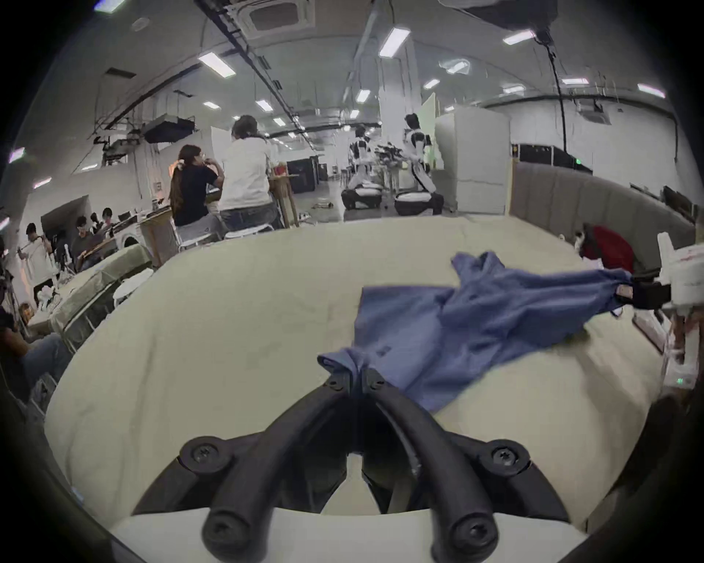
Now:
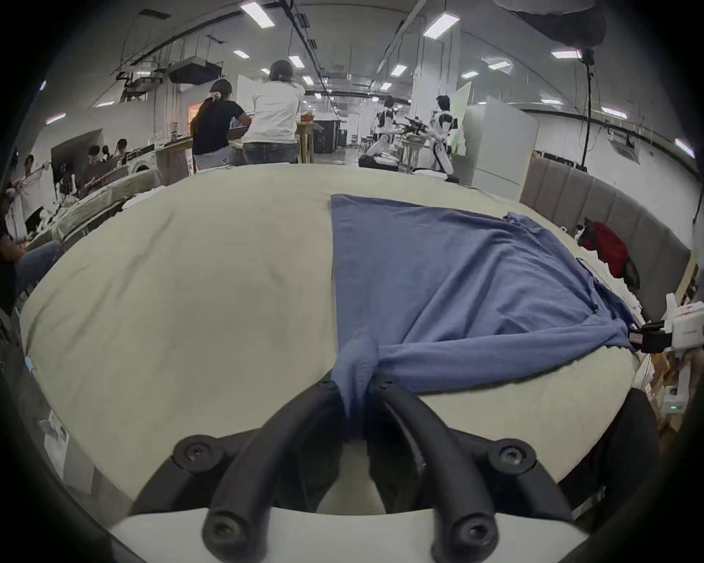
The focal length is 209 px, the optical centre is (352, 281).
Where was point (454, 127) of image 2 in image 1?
[428, 143]
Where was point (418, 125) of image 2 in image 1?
[392, 151]
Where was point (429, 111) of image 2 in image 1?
[401, 132]
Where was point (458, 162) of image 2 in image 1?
[438, 178]
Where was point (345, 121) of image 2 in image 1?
[323, 154]
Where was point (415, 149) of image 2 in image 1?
[394, 173]
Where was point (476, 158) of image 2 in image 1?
[455, 169]
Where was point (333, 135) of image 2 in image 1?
[313, 171]
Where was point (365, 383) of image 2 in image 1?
on the gripper
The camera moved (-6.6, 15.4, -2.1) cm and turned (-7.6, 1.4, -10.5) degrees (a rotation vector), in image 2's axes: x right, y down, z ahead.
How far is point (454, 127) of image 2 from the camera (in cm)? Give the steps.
In image 1: (428, 143)
Lens distortion: too large to triangulate
Estimated depth ≈ 214.6 cm
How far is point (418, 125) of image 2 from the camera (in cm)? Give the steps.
In image 1: (392, 151)
Lens distortion: too large to triangulate
Estimated depth ≈ 214.2 cm
